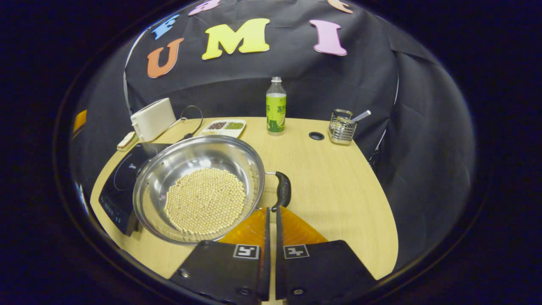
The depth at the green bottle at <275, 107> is 39 centimeters.
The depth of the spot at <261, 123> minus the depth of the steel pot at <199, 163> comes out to 23 centimeters.
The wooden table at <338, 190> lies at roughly 27 centimeters from the camera.
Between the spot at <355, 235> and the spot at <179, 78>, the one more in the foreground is the spot at <355, 235>.
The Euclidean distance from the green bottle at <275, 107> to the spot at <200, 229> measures 39 centimeters.
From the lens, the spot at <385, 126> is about 63 centimeters away.
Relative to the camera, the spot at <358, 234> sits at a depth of 18 centimeters.
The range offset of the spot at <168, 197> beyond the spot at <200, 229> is 4 centimeters.
